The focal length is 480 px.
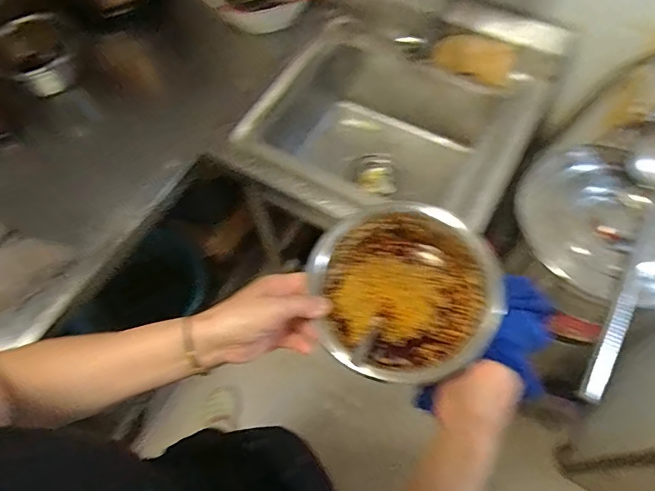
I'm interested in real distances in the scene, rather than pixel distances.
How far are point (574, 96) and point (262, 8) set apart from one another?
25.00 inches

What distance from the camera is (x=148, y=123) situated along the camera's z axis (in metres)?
1.035

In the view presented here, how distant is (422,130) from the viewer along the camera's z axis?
42.29 inches

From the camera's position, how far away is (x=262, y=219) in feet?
4.139

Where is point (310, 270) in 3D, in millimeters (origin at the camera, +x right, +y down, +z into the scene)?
(-16, 24, 457)

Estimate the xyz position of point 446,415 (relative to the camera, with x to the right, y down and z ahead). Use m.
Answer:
(0.103, 0.148, 0.413)

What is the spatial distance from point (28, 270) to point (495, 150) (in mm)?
777

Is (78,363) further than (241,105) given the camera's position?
No

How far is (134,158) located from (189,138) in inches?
5.09

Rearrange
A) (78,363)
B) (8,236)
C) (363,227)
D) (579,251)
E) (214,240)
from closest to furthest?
(78,363)
(363,227)
(8,236)
(579,251)
(214,240)

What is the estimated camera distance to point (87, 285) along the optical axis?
2.459 feet

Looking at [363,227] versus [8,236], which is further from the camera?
[8,236]

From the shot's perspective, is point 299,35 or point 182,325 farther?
point 299,35

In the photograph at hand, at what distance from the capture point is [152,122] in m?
1.038

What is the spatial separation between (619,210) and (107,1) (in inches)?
41.69

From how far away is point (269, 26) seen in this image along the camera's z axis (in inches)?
38.32

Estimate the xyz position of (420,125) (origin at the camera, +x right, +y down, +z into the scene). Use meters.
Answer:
(0.212, -0.276, 1.091)

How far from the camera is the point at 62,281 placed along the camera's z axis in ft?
2.405

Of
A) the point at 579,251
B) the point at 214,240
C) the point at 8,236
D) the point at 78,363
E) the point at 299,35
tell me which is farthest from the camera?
the point at 214,240

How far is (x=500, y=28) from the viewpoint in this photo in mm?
887

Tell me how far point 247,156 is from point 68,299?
373 millimetres

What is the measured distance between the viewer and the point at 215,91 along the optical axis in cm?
108.3

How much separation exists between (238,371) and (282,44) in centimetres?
89.7
